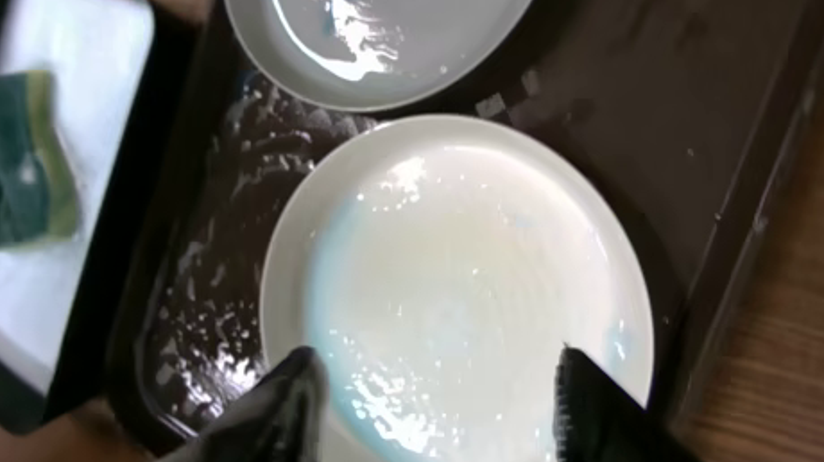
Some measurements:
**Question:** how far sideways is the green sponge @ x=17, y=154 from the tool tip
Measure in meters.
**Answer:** left 0.268m

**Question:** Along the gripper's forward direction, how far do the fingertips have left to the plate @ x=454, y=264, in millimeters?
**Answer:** 158mm

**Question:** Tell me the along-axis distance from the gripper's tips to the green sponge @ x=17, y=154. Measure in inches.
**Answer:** 10.2in

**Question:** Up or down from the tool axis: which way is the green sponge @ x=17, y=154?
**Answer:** down

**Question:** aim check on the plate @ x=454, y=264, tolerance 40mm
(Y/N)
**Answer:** N

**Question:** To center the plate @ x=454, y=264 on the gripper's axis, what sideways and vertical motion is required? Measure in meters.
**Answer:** right 0.006m, then down 0.087m

